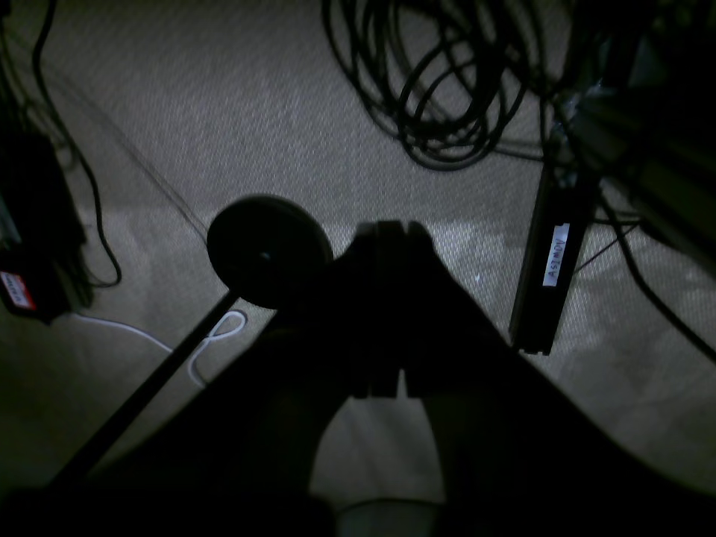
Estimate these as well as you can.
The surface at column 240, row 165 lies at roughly 77.1 centimeters from the camera.
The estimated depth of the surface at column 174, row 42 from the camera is 67.1 centimeters.
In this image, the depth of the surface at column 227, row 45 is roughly 65.6 centimeters.
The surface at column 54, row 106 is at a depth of 78.6 centimeters.
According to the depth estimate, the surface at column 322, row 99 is 67.6 centimeters from the camera.
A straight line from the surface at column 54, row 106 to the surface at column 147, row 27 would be 26.7 centimeters long.
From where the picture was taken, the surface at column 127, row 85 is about 73.2 centimeters away.
